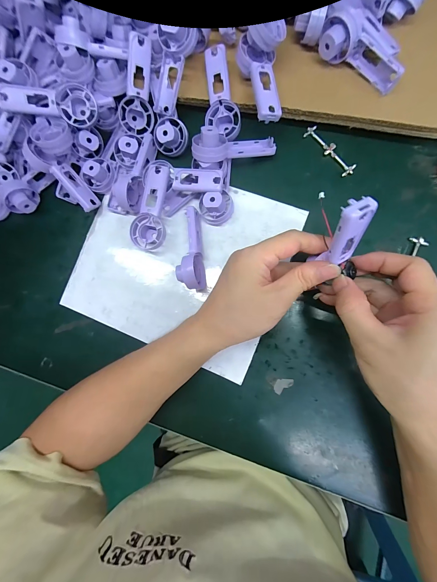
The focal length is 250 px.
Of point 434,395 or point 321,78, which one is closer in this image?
point 434,395

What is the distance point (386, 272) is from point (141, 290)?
0.824 feet

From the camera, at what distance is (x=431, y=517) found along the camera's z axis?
0.199m

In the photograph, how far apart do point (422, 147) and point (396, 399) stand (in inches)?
10.81

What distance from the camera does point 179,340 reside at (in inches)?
8.97

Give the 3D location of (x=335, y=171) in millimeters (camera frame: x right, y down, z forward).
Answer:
(134, -137, 290)

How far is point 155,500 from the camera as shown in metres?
0.255

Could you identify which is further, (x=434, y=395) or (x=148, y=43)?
(x=148, y=43)

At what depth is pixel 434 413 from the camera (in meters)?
0.171

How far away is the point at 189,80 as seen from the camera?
30.1 centimetres

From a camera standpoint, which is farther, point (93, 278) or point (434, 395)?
point (93, 278)

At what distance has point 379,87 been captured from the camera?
26.0 cm

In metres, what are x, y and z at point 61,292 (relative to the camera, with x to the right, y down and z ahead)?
(-0.199, 0.001, 0.320)

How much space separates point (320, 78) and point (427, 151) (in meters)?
0.142

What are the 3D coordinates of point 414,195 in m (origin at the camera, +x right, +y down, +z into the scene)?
(0.215, -0.105, 0.278)

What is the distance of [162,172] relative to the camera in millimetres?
282

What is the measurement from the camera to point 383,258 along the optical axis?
201 mm

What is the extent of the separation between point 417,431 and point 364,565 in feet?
3.821

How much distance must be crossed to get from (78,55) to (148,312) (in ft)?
0.962

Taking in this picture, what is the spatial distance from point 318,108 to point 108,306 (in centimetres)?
32.8

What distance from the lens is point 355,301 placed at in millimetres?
193
